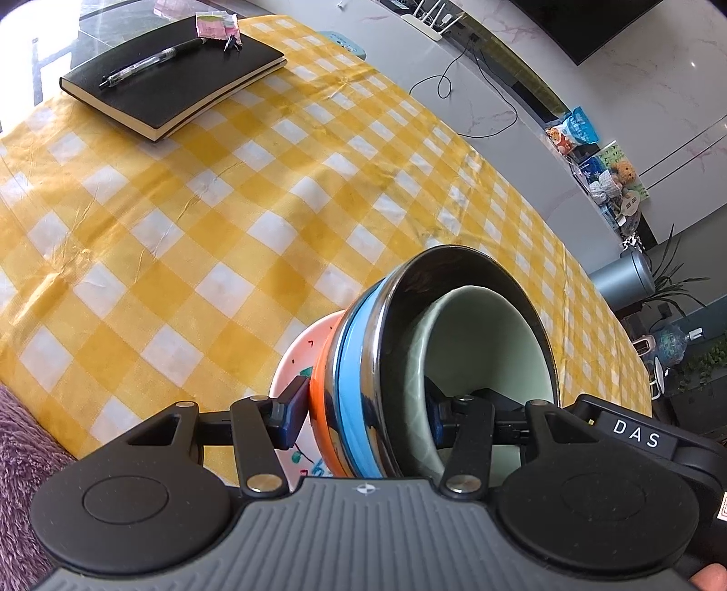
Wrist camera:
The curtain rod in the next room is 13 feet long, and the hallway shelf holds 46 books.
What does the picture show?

A black gripper is at a stack of nested bowls on a table with a checked cloth, with a notebook and pen nearby.

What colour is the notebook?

Black

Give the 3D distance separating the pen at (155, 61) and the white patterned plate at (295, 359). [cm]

27.6

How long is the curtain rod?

The curtain rod is 13 feet long.

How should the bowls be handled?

Grip the stack firmly by the rims and keep it steady so the nested bowls don't slip apart.

